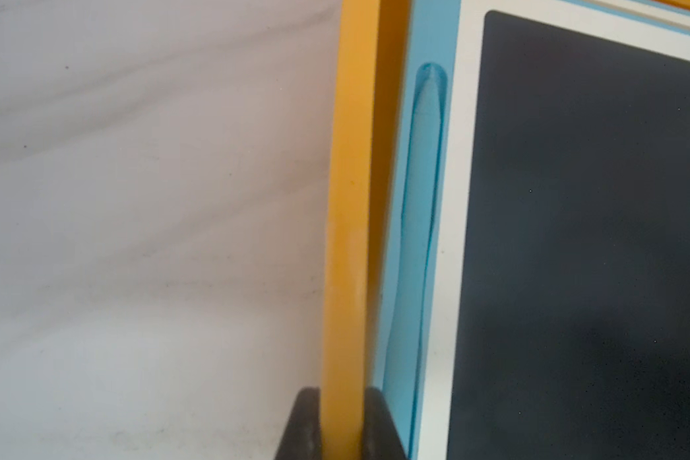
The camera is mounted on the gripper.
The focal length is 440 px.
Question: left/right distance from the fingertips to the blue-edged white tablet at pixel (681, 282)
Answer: 100 millimeters to the right

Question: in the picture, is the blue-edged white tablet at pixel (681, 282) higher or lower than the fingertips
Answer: higher

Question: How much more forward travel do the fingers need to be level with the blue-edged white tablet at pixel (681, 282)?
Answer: 40 millimeters

